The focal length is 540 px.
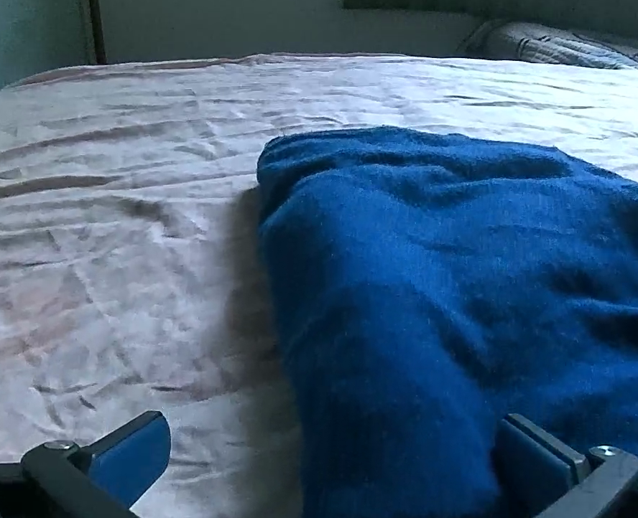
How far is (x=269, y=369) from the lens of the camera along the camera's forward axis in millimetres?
206

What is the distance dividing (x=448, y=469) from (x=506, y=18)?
4.873 ft

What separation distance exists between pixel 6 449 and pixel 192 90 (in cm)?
45.3

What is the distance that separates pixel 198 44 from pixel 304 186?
1.371 meters

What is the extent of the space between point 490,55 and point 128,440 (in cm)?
133.7

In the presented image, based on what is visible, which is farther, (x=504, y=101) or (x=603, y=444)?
(x=504, y=101)

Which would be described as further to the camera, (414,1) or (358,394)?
(414,1)

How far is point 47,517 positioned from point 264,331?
5.84 inches

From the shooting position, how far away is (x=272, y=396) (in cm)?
19.4

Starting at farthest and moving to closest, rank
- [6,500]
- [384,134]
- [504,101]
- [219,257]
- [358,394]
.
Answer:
[504,101], [384,134], [219,257], [358,394], [6,500]

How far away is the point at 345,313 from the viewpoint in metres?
0.168

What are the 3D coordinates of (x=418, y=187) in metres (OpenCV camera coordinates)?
(0.049, -0.036, 0.260)

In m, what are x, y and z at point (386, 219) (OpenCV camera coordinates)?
(0.029, -0.017, 0.227)

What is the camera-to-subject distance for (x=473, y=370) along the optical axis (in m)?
0.157

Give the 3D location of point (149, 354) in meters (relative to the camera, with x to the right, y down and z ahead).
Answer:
(-0.071, 0.039, 0.213)

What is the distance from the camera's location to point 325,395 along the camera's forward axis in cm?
14.7

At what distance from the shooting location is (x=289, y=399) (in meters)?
0.192

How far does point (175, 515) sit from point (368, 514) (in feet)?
0.221

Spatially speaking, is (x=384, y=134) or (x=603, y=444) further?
(x=384, y=134)

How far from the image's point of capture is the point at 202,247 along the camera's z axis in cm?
28.2

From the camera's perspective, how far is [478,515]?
11.7cm

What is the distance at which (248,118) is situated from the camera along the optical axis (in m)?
0.464

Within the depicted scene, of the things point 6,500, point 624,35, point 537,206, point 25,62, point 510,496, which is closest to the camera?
point 6,500
